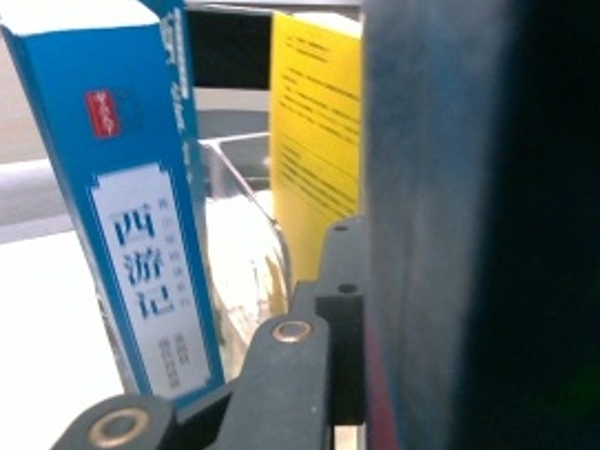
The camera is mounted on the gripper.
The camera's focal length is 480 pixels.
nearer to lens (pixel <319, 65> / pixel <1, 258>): Pixel <319, 65>
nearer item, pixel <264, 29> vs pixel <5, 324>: Pixel <5, 324>
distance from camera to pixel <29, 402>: 318 mm
